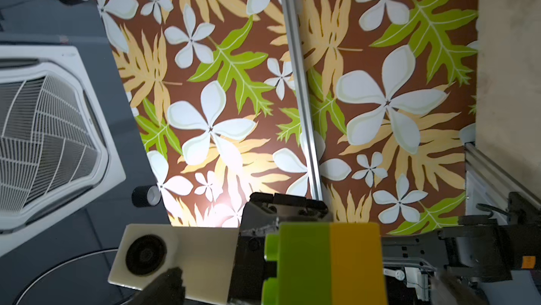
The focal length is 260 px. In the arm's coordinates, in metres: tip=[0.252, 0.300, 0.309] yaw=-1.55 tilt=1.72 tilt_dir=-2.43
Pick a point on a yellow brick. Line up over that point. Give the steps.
Yellow brick: at (358, 274)
Going straight down, the gripper lands at: (304, 285)
Offset right in the image: about 0.001 m
Offset up in the image: about -0.004 m
Image right, in the arm's axes = (cos(yaw), sin(yaw)) = (cos(-1.55), sin(-1.55)) = (0.021, -1.000)
Image up, in the arm's axes = (-sin(yaw), cos(yaw)) = (1.000, 0.021)
Move = offset right * image right + offset up * image up = 0.001 * (0.021, -1.000) + (-0.004) * (1.000, 0.021) = (-0.004, -0.001) m
Target = tip + move = (0.252, 0.300) + (-0.004, -0.001) = (0.248, 0.299) m
Distance to move = sqrt((-0.004)^2 + (-0.001)^2) = 0.004 m
Lined up before the move (within 0.02 m)? 0.004 < 0.02, so yes
